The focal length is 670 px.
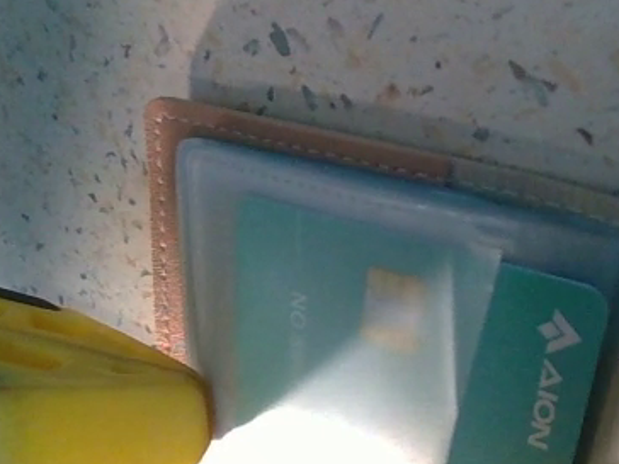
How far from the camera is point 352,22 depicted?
0.095 meters

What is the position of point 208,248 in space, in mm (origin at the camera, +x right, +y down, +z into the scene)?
(-17, 3, 116)

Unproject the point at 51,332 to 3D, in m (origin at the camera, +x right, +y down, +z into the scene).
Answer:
(-0.045, 0.018, 0.122)

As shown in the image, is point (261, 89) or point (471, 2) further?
point (261, 89)

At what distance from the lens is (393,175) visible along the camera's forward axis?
0.094m

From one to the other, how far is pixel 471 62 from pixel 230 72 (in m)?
0.043

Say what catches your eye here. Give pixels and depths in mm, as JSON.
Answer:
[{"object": "teal credit card", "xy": [533, 390], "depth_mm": 83}, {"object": "holder", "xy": [160, 237], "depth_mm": 132}]

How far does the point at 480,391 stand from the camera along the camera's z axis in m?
0.088

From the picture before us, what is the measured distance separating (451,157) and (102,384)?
60 mm

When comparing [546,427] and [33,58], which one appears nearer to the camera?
[546,427]

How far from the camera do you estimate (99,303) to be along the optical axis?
0.513 ft

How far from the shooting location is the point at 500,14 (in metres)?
0.080

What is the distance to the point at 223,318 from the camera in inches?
4.66

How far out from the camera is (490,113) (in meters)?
0.084

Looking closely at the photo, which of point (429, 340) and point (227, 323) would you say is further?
point (227, 323)

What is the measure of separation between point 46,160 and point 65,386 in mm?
75

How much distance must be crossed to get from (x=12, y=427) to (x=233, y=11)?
0.068 meters

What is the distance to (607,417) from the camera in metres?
0.079
